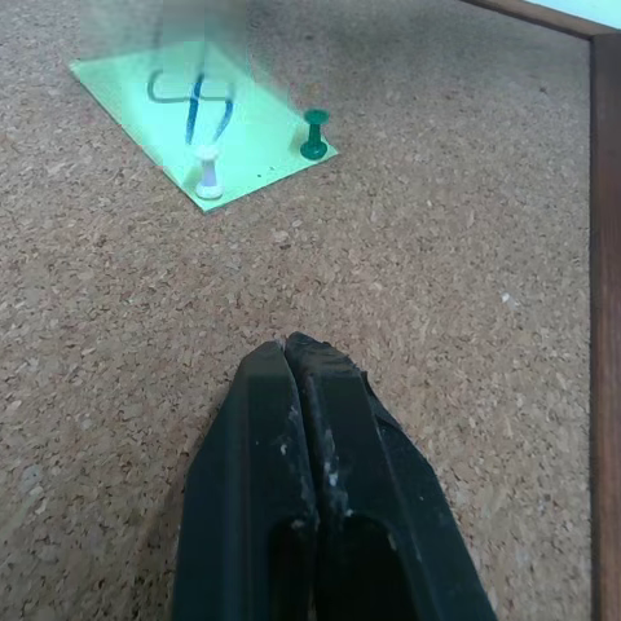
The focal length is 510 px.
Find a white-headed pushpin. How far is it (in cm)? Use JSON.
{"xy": [210, 188], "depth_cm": 13.3}
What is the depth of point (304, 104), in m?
0.167
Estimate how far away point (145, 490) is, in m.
0.088
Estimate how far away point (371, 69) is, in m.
0.188
